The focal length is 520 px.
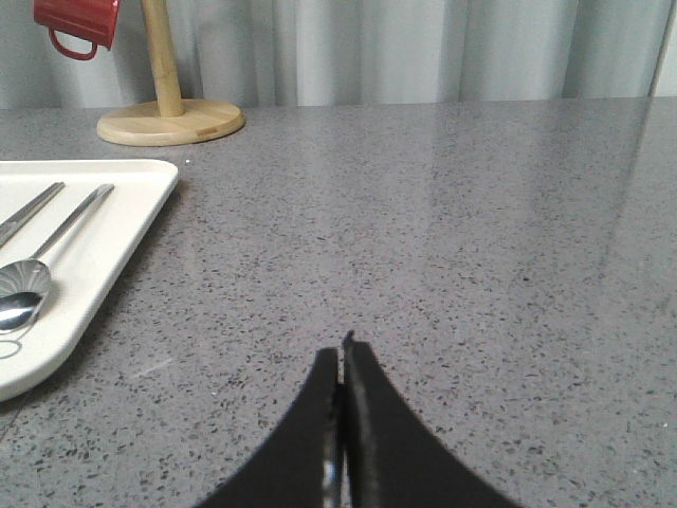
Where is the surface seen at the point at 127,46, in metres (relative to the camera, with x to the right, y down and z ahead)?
(-0.242, -0.228, 0.613)

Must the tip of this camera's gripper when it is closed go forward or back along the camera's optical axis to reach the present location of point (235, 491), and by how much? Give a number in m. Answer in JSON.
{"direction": "back", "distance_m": 0.052}

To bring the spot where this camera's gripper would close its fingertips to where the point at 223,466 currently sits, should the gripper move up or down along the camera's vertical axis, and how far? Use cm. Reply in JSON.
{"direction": "down", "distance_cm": 4.7}

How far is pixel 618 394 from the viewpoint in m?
0.215

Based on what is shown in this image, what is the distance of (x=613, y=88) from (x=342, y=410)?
69.2 centimetres

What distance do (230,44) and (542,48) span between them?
0.365 metres

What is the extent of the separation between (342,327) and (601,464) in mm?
119

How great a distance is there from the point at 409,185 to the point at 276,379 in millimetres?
232

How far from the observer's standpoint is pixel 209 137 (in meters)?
0.520

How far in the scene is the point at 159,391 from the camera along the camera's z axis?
218 mm

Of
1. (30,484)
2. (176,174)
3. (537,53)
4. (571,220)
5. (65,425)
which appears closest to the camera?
(30,484)

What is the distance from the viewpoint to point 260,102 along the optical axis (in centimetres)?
64.3

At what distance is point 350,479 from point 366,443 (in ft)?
0.075

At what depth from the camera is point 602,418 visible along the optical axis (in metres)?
0.204

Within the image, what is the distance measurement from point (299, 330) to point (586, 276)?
0.539ft

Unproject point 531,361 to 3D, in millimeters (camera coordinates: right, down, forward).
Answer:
(87, 53, 232)

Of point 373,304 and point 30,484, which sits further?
point 373,304

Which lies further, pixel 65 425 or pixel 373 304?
pixel 373 304

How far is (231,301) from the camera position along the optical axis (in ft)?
0.898

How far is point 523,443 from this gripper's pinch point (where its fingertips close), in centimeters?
11.0

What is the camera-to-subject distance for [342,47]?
609 mm

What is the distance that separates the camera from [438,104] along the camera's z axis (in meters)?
0.642

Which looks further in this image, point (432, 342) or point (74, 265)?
point (74, 265)

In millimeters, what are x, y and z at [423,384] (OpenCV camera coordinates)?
(37, 60, 220)

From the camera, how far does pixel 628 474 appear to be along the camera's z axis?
181mm

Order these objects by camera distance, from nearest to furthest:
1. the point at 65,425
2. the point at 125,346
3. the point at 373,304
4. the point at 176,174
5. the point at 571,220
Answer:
the point at 65,425
the point at 125,346
the point at 373,304
the point at 571,220
the point at 176,174

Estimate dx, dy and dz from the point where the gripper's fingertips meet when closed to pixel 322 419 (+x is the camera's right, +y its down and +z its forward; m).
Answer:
(-0.005, -0.004, -0.034)
